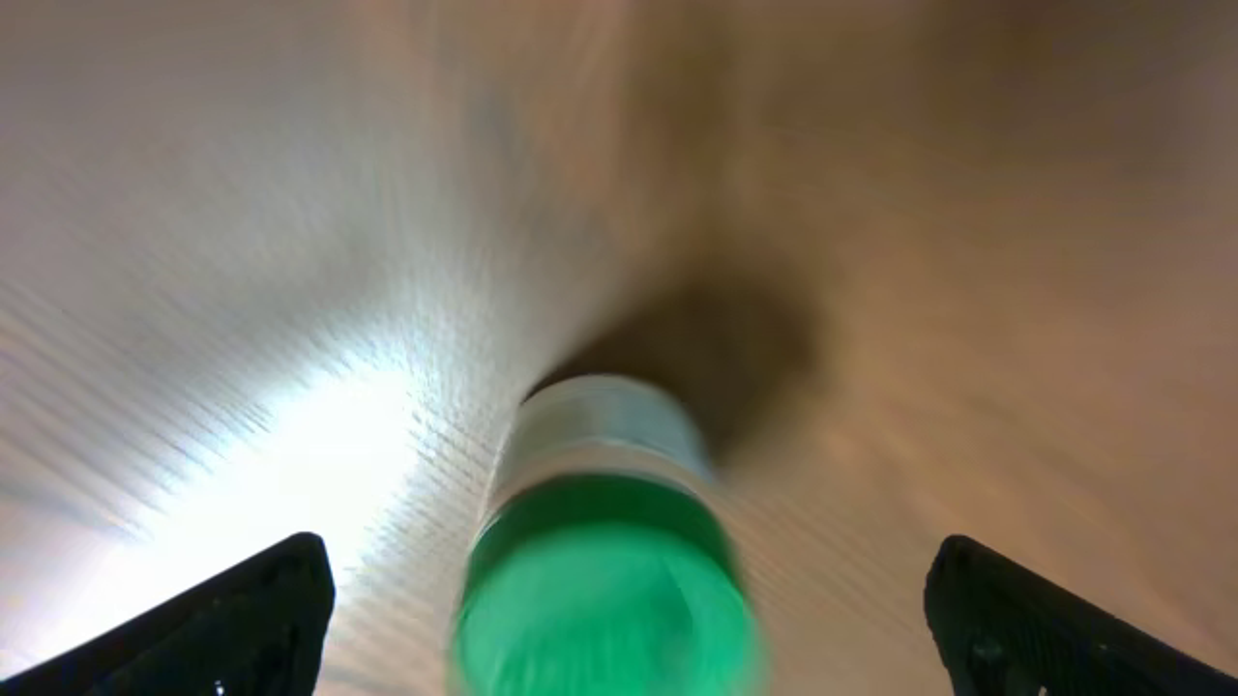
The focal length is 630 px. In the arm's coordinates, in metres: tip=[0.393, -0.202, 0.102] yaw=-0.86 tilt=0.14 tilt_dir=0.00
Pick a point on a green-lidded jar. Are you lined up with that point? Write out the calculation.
Green-lidded jar: at (604, 611)
Where the gripper would land: (588, 343)
Offset right in the picture: about 0.000 m
Offset up in the picture: about -0.026 m
Picture right, in the arm's axes = (cos(yaw), sin(yaw)) = (cos(-0.86), sin(-0.86)) = (0.652, -0.758)
Picture up, in the arm's axes = (-sin(yaw), cos(yaw)) = (0.758, 0.652)
Move = offset right * picture right + offset up * picture up = 0.000 * (0.652, -0.758) + (-0.026) * (0.758, 0.652) = (-0.020, -0.017) m
New position = tip + move = (0.393, -0.202) + (-0.020, -0.017) = (0.373, -0.219) m
Length of the move = sqrt((-0.020)^2 + (-0.017)^2) = 0.026 m
Lined up (within 0.02 m)? 0.026 >= 0.02, so no
